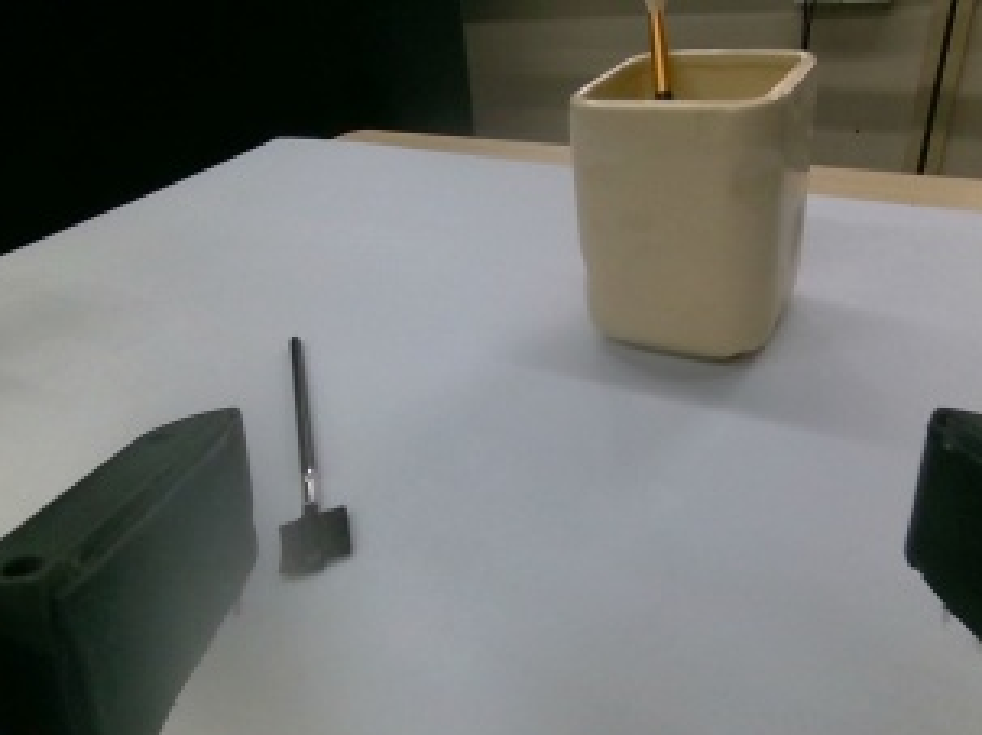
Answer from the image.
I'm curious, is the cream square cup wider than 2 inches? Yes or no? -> Yes
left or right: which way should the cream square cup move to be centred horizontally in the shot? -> Left
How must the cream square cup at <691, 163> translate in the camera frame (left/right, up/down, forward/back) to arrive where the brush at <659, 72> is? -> Left by 0.0 inches, up by 2.3 inches, forward by 2.2 inches
